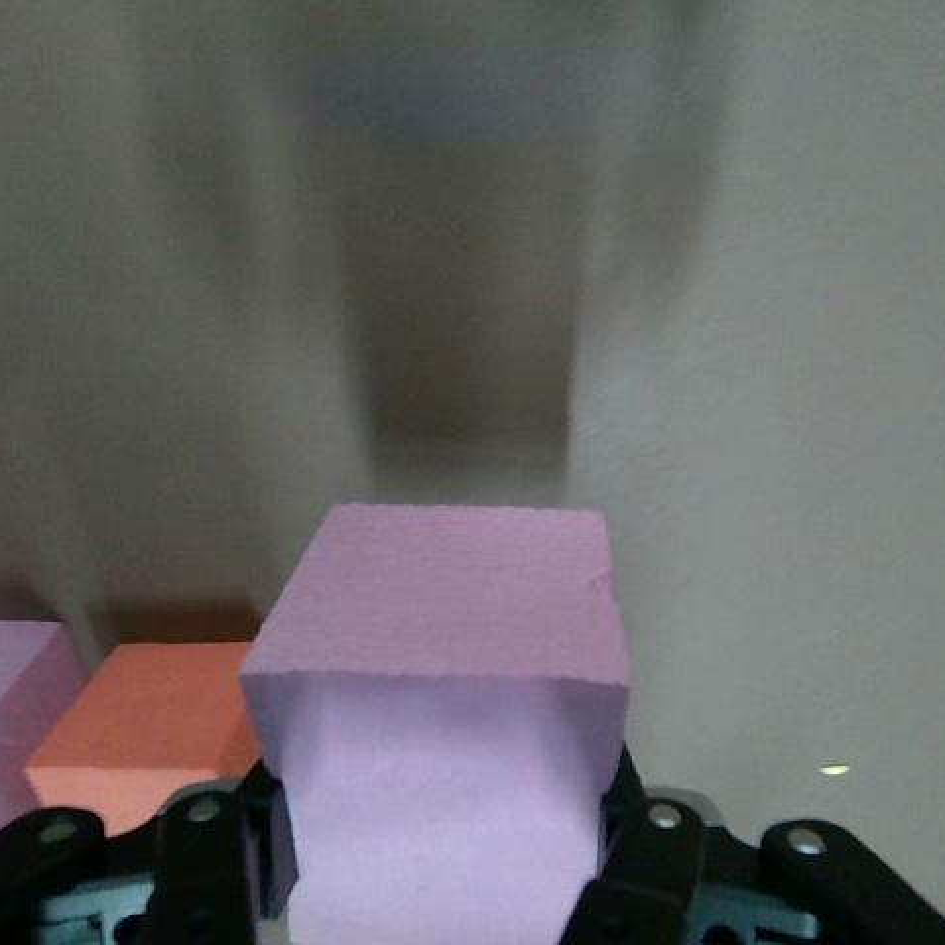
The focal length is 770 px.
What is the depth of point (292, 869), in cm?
13.1
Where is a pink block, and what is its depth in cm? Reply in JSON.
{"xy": [440, 664], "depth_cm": 11.3}
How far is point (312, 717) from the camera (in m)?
0.12
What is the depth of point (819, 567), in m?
0.25
